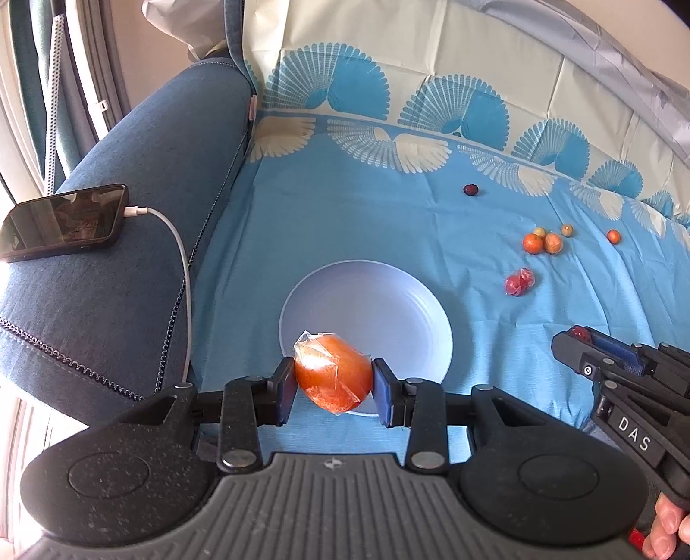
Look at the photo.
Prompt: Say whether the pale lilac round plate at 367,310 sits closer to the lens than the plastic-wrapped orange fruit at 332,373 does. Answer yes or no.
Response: No.

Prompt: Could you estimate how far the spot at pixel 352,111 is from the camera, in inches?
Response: About 23.8 inches.

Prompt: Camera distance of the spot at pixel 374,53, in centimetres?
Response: About 51.5 centimetres.

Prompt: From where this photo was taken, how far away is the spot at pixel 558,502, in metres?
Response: About 0.039 metres.

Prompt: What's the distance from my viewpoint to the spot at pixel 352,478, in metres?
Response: About 0.055 metres.

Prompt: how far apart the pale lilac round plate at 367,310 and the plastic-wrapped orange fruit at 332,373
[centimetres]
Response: About 25.8 centimetres.

